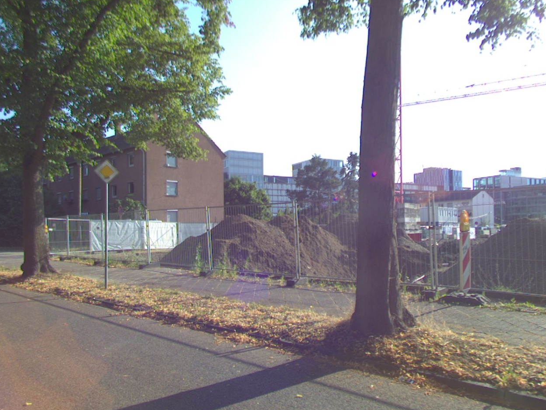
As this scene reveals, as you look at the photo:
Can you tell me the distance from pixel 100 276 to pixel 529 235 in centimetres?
1449

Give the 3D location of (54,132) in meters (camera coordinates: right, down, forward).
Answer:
(-6.24, -2.00, 12.74)

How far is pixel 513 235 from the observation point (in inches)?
621

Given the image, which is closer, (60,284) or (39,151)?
(60,284)

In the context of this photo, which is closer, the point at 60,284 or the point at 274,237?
the point at 60,284

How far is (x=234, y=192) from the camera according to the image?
71.8 metres

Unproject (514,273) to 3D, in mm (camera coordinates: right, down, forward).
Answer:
(8029, 2226, 14166)

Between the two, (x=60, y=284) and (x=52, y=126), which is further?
(x=52, y=126)

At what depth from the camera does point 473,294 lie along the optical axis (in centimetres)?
767

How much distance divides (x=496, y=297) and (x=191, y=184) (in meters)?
38.8

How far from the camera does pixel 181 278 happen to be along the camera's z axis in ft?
41.4

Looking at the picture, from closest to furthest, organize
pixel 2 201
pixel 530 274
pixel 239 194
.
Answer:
pixel 530 274, pixel 2 201, pixel 239 194

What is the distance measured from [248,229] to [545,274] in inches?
523

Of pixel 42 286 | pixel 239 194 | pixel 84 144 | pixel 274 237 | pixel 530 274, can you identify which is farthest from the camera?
pixel 239 194

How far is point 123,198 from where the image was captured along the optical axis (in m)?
43.5

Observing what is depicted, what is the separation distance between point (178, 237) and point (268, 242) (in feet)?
39.1

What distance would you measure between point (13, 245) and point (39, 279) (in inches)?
1188

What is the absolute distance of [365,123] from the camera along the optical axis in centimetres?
535

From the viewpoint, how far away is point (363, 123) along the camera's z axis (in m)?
5.39

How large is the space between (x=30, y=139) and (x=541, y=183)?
1242cm

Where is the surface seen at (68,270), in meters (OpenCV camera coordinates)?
(-7.38, 2.31, 15.93)

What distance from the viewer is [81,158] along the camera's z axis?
14997 millimetres

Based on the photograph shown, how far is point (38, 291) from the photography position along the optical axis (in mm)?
11033
